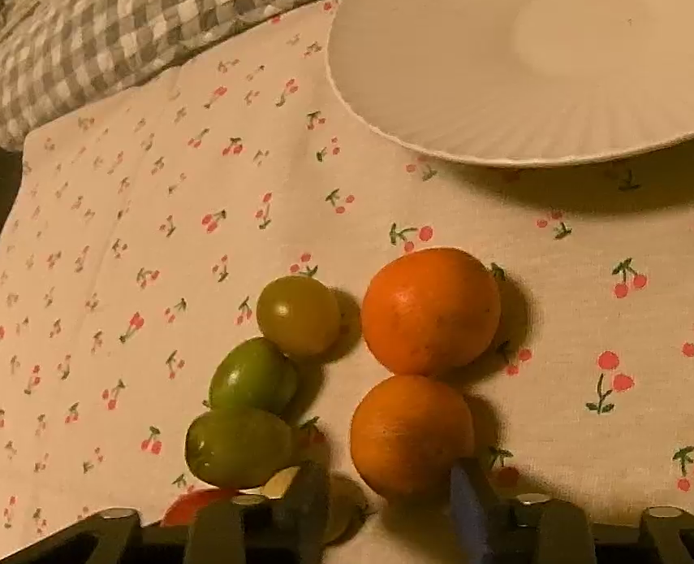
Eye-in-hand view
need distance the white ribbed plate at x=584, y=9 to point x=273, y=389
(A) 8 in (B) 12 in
(A)
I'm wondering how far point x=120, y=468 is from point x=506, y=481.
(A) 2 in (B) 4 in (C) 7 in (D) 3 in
(C)
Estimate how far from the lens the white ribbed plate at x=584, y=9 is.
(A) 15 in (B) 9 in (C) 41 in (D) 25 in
(B)
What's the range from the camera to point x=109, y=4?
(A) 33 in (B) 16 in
(B)
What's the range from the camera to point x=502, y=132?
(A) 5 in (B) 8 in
(B)
